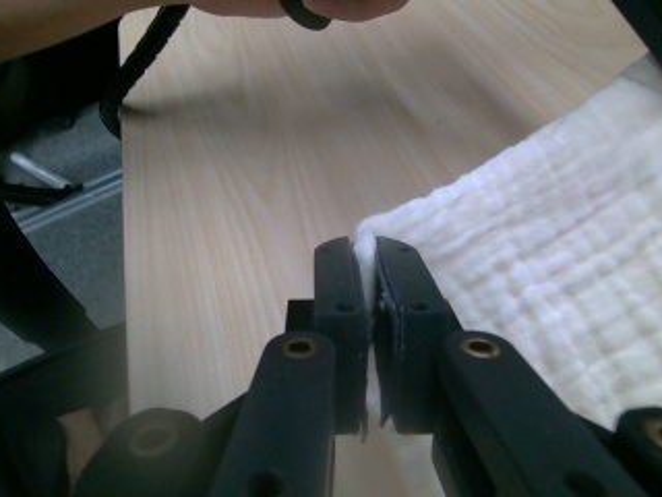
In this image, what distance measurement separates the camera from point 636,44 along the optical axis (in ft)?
0.68

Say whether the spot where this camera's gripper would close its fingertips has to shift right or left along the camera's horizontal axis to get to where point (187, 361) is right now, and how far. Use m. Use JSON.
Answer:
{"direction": "left", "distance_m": 0.061}

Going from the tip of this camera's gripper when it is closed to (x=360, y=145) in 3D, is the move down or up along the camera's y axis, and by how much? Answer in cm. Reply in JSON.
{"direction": "up", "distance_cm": 5.4}

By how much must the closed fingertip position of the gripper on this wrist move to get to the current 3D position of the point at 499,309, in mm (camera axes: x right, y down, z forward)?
(40, 10, 13)

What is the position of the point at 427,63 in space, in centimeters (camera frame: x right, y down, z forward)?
(4.9, -9.5, 23.2)

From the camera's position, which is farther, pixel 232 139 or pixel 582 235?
pixel 232 139

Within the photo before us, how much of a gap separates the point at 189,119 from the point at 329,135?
88mm

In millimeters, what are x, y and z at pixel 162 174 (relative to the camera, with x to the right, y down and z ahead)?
(-87, -38, 231)

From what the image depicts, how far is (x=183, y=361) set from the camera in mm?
169

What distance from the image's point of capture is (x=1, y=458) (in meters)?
0.24

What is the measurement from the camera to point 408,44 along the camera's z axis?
24.4 centimetres

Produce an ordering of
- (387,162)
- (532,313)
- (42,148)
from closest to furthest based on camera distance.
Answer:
1. (532,313)
2. (387,162)
3. (42,148)

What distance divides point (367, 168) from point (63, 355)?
32.1cm

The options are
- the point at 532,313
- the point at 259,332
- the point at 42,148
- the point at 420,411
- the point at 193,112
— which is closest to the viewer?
the point at 420,411

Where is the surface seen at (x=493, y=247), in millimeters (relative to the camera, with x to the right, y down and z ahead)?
(49, 0, 137)

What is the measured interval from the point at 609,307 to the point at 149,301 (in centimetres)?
16.4

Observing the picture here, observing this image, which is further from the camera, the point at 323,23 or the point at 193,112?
the point at 193,112

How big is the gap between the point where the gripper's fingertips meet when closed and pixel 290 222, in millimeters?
87

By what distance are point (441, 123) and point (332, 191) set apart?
2.37 inches

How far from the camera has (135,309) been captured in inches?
7.36

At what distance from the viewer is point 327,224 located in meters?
0.19

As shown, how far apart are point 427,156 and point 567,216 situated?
75 mm

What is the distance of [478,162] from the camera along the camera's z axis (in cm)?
18.9

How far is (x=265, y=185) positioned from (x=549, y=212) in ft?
0.40

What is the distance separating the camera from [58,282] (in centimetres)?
37.9

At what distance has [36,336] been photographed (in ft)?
1.29

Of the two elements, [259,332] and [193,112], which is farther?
[193,112]
